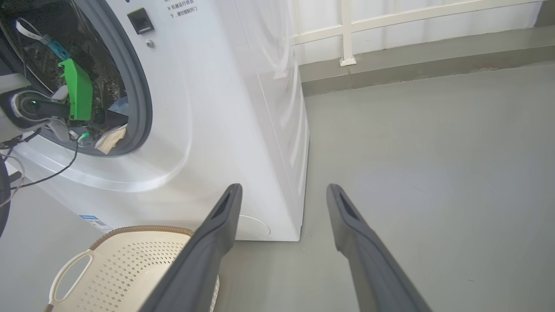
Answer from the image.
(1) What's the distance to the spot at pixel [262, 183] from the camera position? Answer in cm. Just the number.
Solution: 31.8
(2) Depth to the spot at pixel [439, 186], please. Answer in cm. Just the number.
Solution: 45.9
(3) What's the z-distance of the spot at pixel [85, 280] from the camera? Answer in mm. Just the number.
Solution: 393
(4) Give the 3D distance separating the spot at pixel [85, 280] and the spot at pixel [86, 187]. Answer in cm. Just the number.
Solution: 18.0
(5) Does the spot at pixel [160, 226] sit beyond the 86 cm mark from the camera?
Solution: No
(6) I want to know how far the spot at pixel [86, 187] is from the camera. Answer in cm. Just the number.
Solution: 40.6
